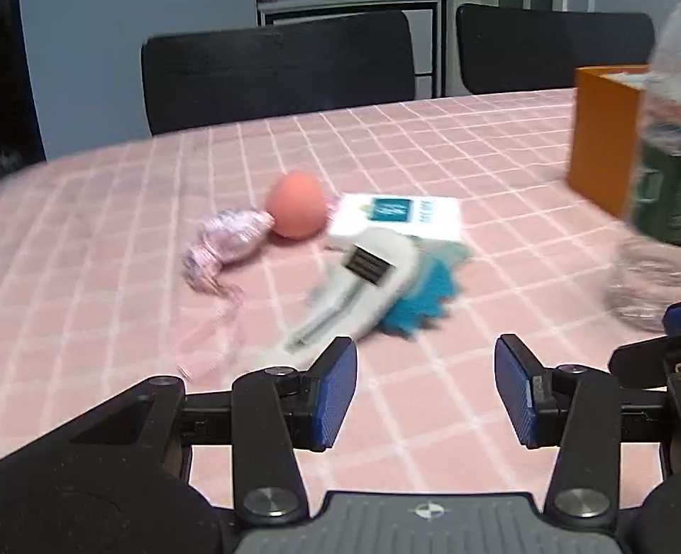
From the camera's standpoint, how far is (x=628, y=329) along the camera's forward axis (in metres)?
0.297

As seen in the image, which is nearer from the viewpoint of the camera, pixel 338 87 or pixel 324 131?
pixel 324 131

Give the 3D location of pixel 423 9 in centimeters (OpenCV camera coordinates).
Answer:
(32.5, -112.6, 202.6)

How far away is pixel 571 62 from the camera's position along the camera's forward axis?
2.782 ft

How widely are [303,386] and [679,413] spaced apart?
7.7cm

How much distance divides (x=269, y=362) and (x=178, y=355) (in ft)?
0.199

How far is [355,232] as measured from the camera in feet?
1.306

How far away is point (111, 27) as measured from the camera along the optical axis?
5.559 feet

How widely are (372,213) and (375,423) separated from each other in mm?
196

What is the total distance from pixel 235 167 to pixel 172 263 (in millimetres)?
197

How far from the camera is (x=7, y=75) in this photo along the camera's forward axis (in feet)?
8.968

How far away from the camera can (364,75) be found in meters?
0.765

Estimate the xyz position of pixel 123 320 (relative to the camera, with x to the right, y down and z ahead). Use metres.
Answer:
(-0.153, 0.033, 0.351)

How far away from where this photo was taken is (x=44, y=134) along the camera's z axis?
1.838 meters

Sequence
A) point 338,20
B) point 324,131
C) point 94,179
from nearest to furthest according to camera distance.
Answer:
point 94,179 < point 324,131 < point 338,20

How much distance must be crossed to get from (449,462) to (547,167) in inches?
14.97

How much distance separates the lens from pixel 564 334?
30.2 centimetres

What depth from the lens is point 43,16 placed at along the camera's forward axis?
5.250 feet

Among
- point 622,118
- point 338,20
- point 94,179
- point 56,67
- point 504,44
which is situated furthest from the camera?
point 56,67

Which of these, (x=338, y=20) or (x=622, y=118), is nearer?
(x=622, y=118)

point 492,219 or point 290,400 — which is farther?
point 492,219

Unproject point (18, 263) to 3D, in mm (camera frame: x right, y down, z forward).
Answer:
(-302, -5, 429)

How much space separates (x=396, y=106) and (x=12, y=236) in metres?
0.527
